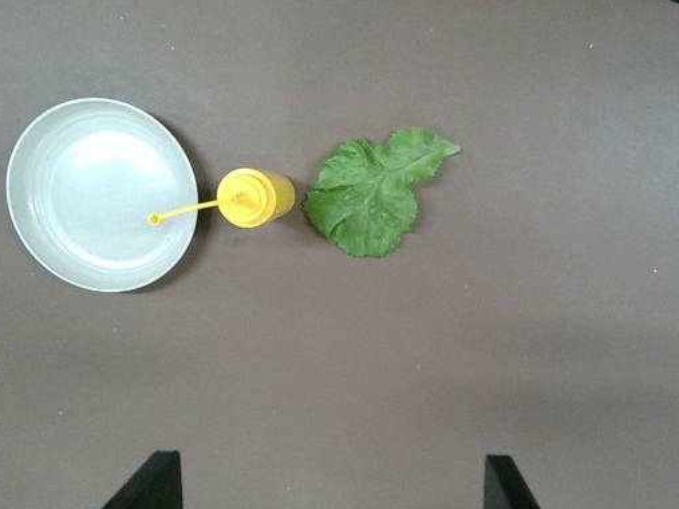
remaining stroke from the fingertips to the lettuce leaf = 0.39 m
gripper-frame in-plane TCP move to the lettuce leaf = Right: 0.00 m, up: 0.09 m
